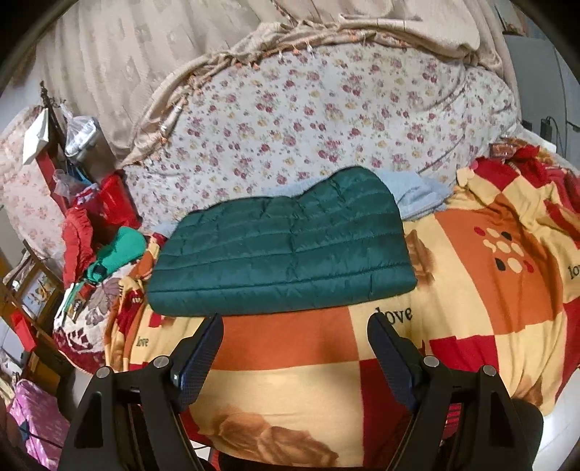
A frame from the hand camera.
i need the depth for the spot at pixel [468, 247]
306 mm.
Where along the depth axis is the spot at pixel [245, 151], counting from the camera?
598 mm.
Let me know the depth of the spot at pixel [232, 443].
238 mm.
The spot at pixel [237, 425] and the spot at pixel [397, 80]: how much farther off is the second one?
200 mm.
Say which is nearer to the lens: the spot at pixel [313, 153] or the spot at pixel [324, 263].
The spot at pixel [324, 263].
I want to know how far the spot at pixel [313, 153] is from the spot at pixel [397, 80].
352 mm.
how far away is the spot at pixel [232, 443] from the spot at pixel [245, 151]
693 mm.
